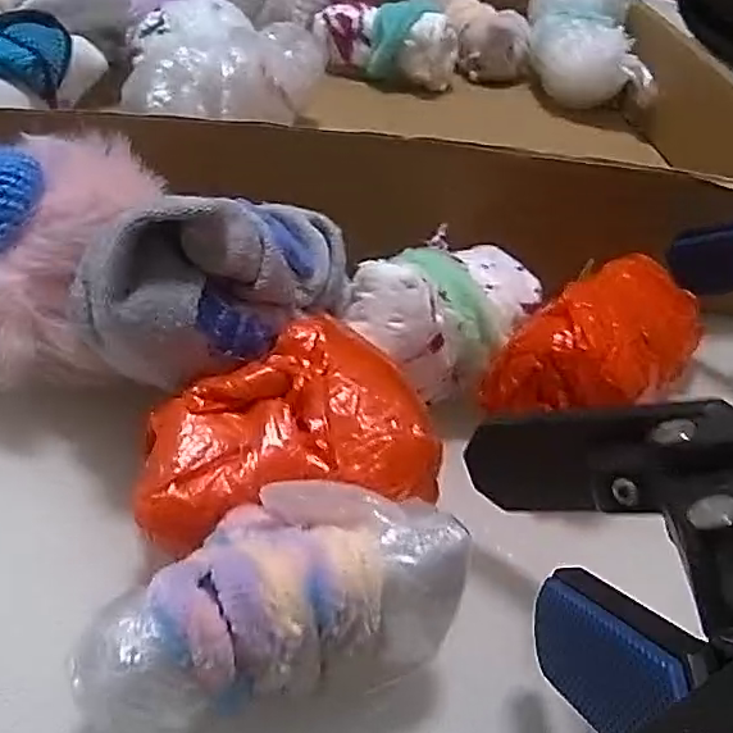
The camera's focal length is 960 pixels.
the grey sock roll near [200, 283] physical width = 33 millimetres
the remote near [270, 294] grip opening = no remote in view
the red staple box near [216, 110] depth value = no red staple box visible
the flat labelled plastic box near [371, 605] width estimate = not visible
